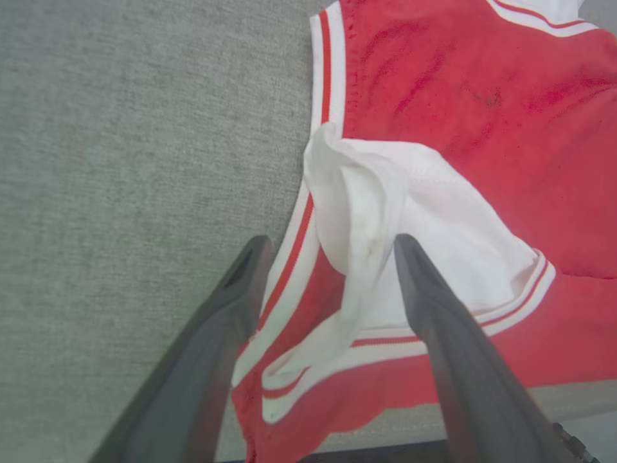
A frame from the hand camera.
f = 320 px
Q1. Checking: how far is the bunched white sleeve at column 450, row 225 from my camera right now in inches? Digits only.
A1. 5.1

Q2. In this photo, does the spot at pixel column 253, row 206 lie less than 9 inches from the point the shot was taken from?
A2. Yep.

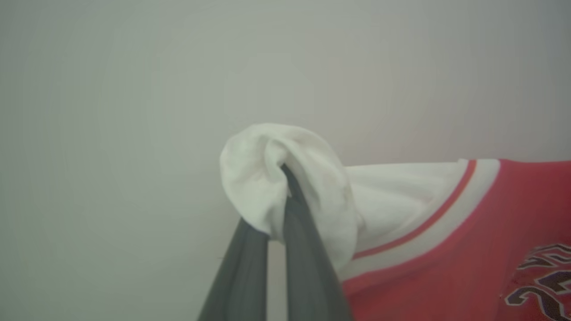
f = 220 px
Q3. Checking: how far is the spot at pixel column 135, row 119 from my camera right now in inches? Digits only.
A3. 8.2

Q4. In this photo, does the spot at pixel column 196, row 116 lie less than 3 inches from the point the shot was taken from?
A4. Nope.

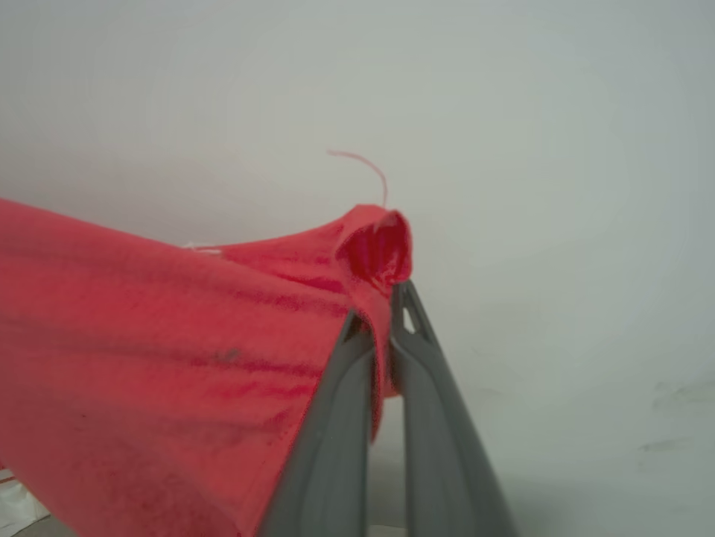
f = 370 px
Q5. Checking: how far is the spot at pixel column 173, row 212 from my camera right now in inches? Digits only.
A5. 10.8

Q6. In this photo, does the spot at pixel column 700, row 338 lie less than 20 inches from the point the shot was taken from?
A6. Yep.

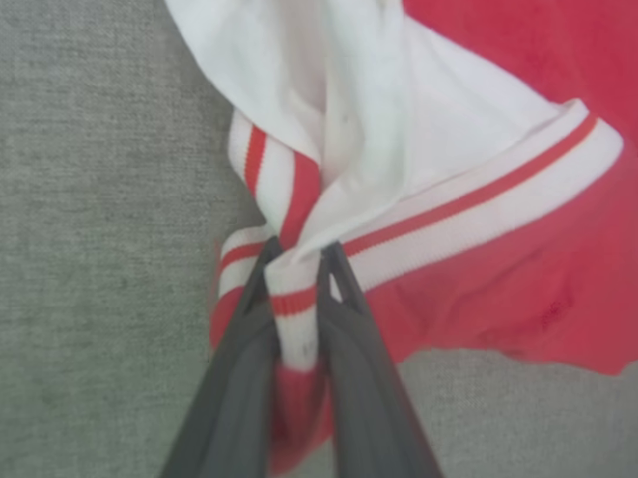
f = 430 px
Q7. Checking: how far is the spot at pixel column 5, row 239 from my camera right now in inches? Digits only.
A7. 4.2

Q8. In this photo, does the spot at pixel column 111, row 356 lie less than 2 inches from the point the shot was taken from?
A8. Nope.

